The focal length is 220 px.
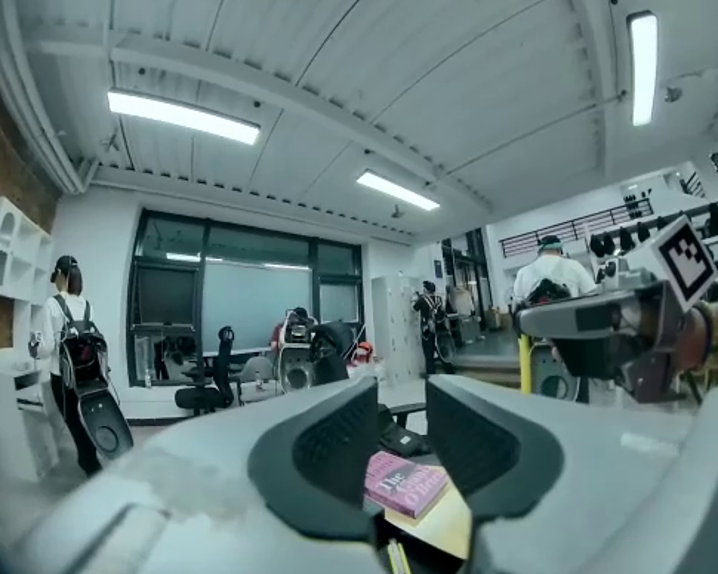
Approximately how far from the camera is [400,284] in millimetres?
3745

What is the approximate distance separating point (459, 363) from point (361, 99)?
12.364ft

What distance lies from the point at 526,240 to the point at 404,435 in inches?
235.09

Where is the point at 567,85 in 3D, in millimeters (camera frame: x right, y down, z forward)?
(1636, -1637, 869)

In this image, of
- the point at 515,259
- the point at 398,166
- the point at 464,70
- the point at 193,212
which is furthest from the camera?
the point at 515,259

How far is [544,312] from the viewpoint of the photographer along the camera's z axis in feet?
0.491

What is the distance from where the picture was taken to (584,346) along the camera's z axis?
0.141 m

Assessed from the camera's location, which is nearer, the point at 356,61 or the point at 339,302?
the point at 356,61

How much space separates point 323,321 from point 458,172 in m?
3.002

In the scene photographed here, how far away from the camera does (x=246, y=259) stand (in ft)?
10.413

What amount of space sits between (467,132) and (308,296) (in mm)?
3145

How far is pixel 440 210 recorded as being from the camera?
134.98 inches

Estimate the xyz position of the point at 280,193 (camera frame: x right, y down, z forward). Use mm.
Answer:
(-1103, -1255, 2857)

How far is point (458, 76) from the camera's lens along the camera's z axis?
1110 mm

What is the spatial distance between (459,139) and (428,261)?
128.21 inches

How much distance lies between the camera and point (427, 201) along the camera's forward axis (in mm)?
2451

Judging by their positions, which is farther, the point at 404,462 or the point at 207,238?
the point at 207,238

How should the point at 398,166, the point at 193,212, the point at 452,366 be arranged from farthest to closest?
1. the point at 452,366
2. the point at 193,212
3. the point at 398,166

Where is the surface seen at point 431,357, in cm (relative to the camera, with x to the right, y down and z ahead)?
(121.8, 123.9, 364.8)

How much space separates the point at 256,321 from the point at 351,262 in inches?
75.84

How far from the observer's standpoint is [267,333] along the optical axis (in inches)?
125.96

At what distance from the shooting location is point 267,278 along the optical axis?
330.2 centimetres
